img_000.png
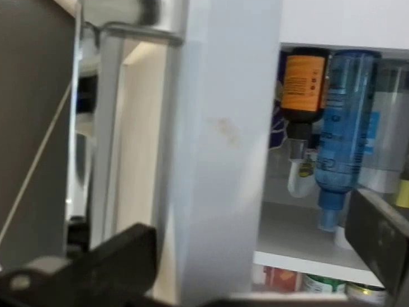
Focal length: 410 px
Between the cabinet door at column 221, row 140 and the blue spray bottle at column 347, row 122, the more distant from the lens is the blue spray bottle.
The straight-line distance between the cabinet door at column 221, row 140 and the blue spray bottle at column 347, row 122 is 38 cm.
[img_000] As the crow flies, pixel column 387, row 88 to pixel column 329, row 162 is 11 cm.
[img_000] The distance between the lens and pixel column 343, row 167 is 47 cm.
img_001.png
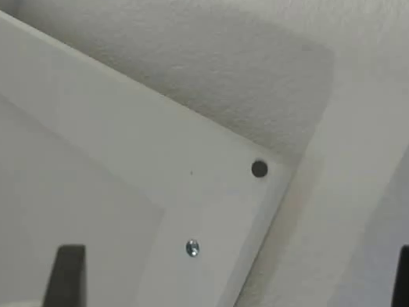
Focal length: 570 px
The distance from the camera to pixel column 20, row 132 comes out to 42 cm.
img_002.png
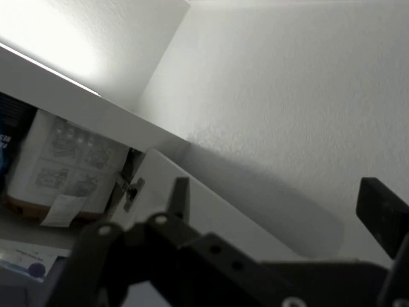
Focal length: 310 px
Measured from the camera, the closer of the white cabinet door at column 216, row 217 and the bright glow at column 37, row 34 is the white cabinet door.
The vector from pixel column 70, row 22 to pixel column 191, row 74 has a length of 32 cm.
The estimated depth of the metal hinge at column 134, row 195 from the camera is 55 cm.
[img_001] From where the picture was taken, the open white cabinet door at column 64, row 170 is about 38 cm away.
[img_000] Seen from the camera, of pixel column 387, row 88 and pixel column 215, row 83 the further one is pixel column 387, row 88.
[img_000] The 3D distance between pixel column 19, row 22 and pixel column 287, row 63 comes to 28 cm.
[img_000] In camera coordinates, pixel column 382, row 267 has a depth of 14 cm.
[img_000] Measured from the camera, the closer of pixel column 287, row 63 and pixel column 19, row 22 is pixel column 19, row 22.
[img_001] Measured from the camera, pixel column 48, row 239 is 39 cm away.
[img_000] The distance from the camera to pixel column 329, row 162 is 47 cm.
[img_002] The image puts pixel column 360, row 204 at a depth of 16 cm.
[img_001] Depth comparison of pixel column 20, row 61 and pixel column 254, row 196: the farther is pixel column 20, row 61.
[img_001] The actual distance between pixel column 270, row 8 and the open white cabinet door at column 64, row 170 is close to 17 cm.
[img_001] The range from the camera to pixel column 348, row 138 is 32 cm.
